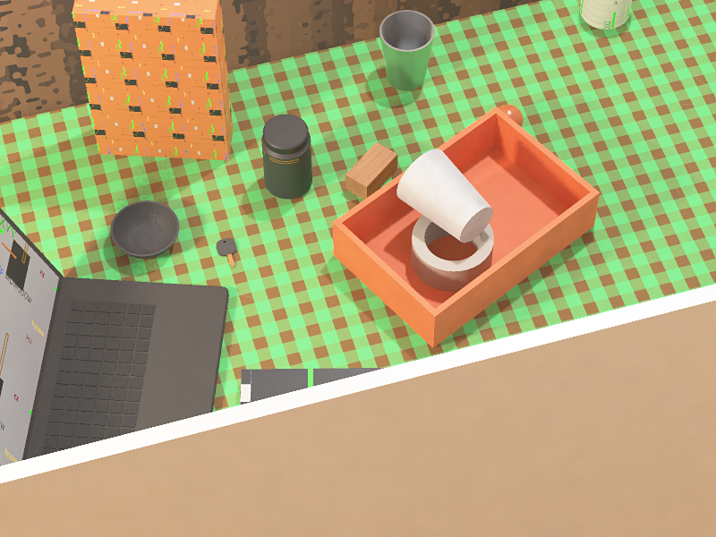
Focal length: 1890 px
The Euclidean distance from the jar @ (286, 157) to the cup @ (406, 47) measures 0.31 metres.
A straight line from pixel (432, 303) to the box @ (156, 77) would be 0.48 metres long.
The actual distance between pixel (34, 285) and the block @ (371, 171) is close to 0.49 metres.
From where the picture was taken, pixel (56, 319) is about 2.49 metres away.
